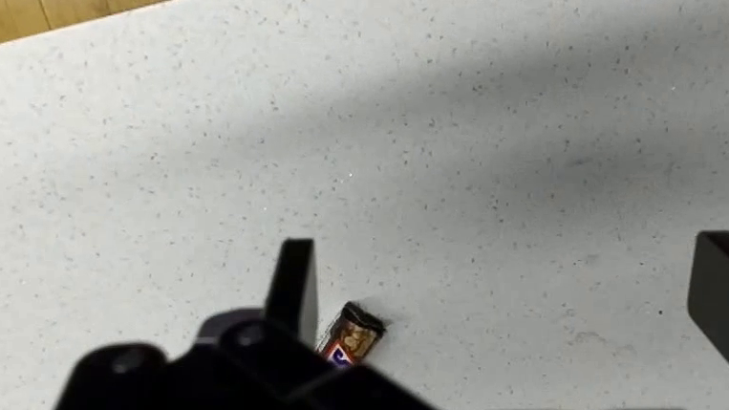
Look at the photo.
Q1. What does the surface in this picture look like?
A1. It is a pale, whitish-grey surface scattered with small darker speckles.

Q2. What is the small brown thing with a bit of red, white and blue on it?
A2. It looks like a wrapped snack, probably a chocolate bar, in a shiny brown wrapper.

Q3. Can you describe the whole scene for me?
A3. The camera looks down on a pale speckled surface with soft shadows across it, and a strip of yellowish-brown wood shows in the top left corner. Dark gripper parts appear at the lower left and the right edge. A small wrapped snack lies near the bottom, partly hidden by the gripper.

Q4. I need to know: is the packet located at (x=353, y=335) over 30cm from the camera? Return JSON.
A4. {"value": true}

Q5. Depth of point (x=3, y=261) from the viewer (cm)? Return JSON.
A5. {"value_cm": 47.9}

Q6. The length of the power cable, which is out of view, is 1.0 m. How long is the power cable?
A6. The power cable is 1.0 m long.

